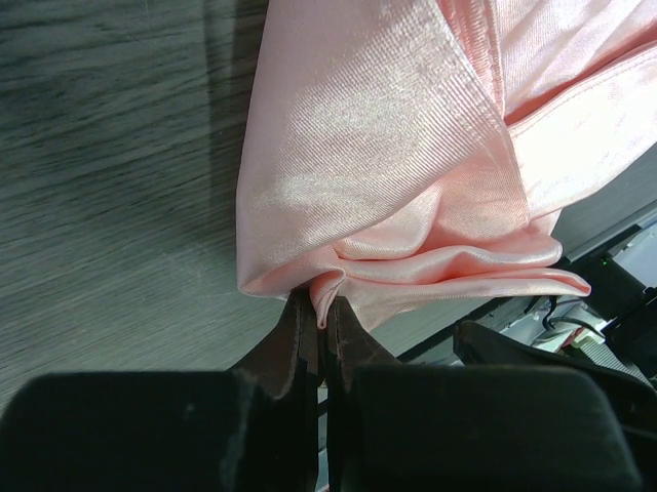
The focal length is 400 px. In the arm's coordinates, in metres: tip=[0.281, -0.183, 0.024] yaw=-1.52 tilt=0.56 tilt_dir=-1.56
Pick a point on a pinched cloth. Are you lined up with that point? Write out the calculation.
Pinched cloth: at (380, 205)
Where the gripper would land: (301, 271)
Error right in the image ≈ 0.020 m
Error up in the image ≈ 0.040 m
Image right, in the arm's axes = (cos(yaw), sin(yaw)) = (cos(-1.52), sin(-1.52)) = (0.051, -0.999)
Image up, in the arm's axes = (-sin(yaw), cos(yaw)) = (0.999, 0.051)
Move = error right × image right + error up × image up = 0.020 × (0.051, -0.999) + 0.040 × (0.999, 0.051) = (0.041, -0.018) m
New position = tip + move = (0.281, -0.183) + (0.041, -0.018) = (0.322, -0.201) m
Distance to move = √(0.041² + (-0.018)²) = 0.045 m
Lined up (within 0.02 m)? 0.045 ≥ 0.02, so no
